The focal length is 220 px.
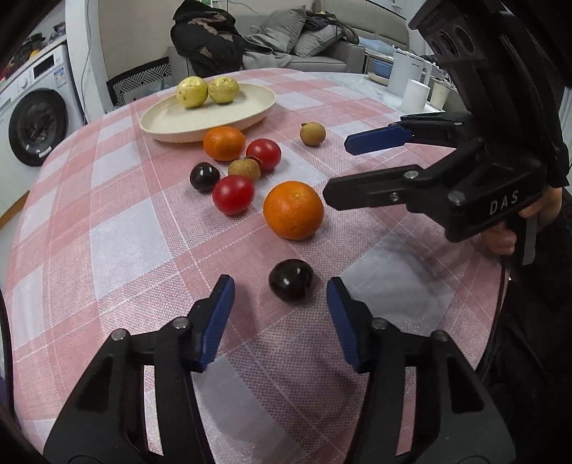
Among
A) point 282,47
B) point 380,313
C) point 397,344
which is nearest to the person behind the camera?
point 397,344

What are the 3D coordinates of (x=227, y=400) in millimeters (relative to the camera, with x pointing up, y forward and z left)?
(-94, 86, 28)

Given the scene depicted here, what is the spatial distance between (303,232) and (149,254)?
11.2cm

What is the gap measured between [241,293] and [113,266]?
104 mm

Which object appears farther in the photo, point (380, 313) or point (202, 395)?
point (380, 313)

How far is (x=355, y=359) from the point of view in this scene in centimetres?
6.3

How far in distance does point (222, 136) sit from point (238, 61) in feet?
3.552

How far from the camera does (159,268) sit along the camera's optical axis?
0.134 metres

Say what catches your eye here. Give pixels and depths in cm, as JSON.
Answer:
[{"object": "dark plum", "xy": [291, 280], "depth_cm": 11.2}, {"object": "big orange", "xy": [293, 210], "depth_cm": 13.3}]

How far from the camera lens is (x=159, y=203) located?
0.173 m

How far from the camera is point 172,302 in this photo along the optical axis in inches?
4.73

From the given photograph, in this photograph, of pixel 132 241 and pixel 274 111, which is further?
pixel 274 111

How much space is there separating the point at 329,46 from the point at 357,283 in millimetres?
2014

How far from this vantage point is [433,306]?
12.1 centimetres

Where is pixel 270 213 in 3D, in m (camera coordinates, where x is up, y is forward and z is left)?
(0.007, 0.139, 0.006)

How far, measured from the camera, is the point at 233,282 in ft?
0.385

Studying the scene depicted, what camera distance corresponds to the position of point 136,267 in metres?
0.133

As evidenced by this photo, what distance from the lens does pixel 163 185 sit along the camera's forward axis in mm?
188
